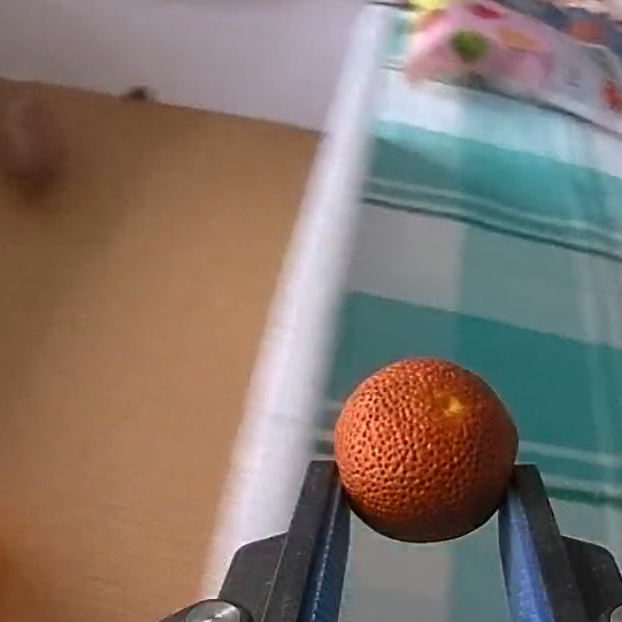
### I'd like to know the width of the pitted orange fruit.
1.1in

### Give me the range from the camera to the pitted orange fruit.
4.1in

